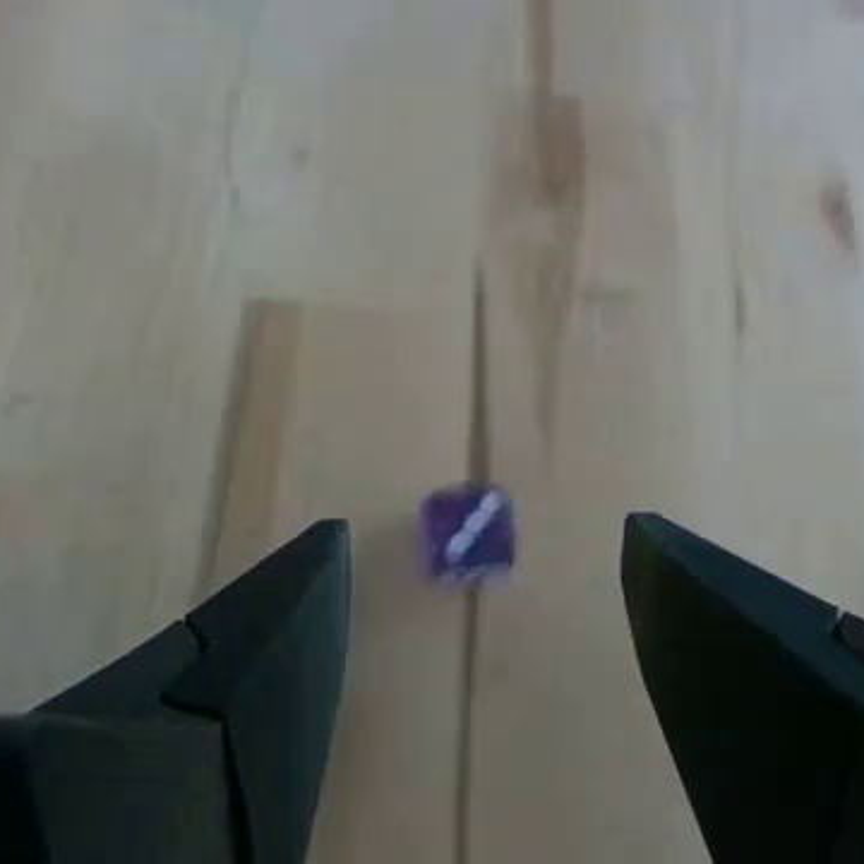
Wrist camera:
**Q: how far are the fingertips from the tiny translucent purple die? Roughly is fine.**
about 2 cm

